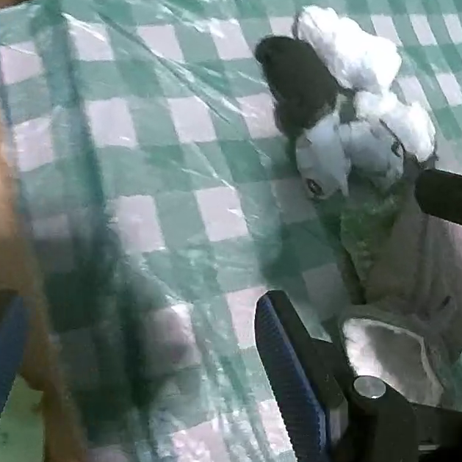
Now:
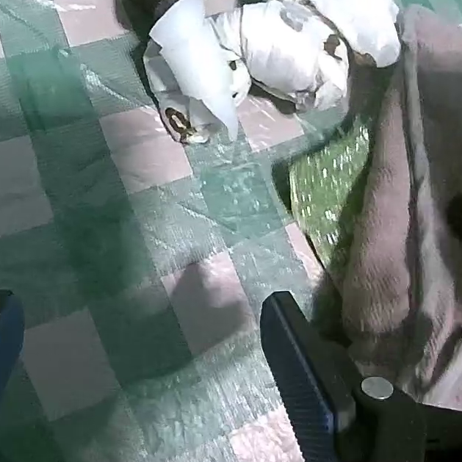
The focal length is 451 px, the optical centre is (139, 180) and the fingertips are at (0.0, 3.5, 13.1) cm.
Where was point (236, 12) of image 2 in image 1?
[345, 126]
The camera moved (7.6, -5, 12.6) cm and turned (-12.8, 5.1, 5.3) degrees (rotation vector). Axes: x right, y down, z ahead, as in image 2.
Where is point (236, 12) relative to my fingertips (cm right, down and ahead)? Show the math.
Same point in image 1: (345, 126)
Lens distortion: too large to triangulate
Depth ≈ 16.3 cm
Right of the camera ≈ 3.7 cm
Down from the camera ≈ -6.5 cm
Offset = (right, down, depth) − fingertips = (3.7, -6.5, 16.3) − (0.0, 3.5, 13.1) = (3.7, -10.0, 3.2) cm
Is that point where the fingertips would close? no
